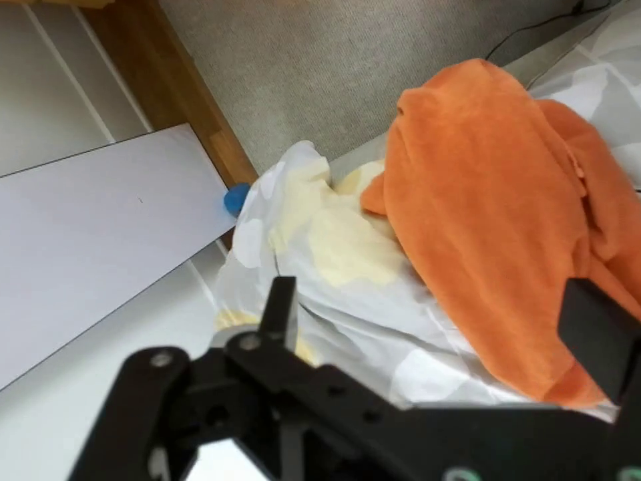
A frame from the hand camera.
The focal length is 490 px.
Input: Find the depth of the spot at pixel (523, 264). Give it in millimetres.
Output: 576 mm
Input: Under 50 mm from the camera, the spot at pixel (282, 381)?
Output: No
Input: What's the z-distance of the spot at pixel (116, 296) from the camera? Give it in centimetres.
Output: 109.7 cm
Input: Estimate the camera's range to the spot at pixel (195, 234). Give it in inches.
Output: 54.0 in
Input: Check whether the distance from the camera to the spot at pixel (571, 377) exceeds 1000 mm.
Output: No
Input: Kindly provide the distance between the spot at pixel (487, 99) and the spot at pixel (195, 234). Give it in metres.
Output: 0.953 m
